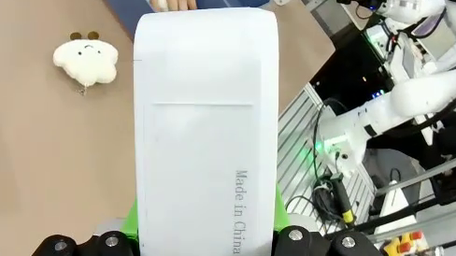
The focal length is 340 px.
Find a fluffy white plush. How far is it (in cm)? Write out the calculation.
Pixel: (84, 58)
Edges: (68, 41), (113, 80)
Size in the image = sqrt((113 - 68)**2 + (80 - 41)**2) = 60 px
Actual size ~ 9.4 cm
Depth = focal length * actual size / size in the image = 340 * 9.4 / 60 = 53.3 cm
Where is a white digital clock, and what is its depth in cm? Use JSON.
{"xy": [206, 144], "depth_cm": 10.0}
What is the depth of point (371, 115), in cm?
97.0
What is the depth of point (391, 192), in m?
1.200
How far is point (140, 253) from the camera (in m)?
0.106
